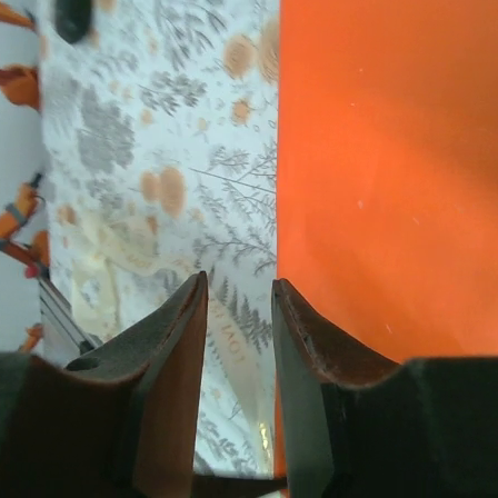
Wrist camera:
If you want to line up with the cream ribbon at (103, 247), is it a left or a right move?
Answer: left
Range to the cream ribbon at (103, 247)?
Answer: 18.2 inches
